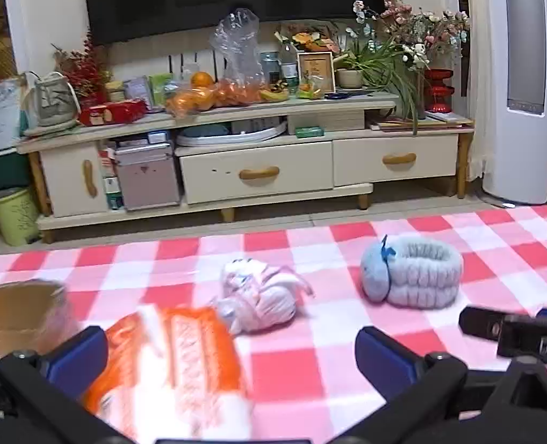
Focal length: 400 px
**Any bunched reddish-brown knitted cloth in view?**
no

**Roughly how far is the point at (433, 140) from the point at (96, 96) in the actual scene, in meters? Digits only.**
1.28

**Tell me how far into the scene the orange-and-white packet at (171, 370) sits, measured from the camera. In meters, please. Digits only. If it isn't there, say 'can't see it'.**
0.20

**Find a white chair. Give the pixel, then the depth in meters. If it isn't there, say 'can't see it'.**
can't see it

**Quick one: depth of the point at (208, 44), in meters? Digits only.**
1.45

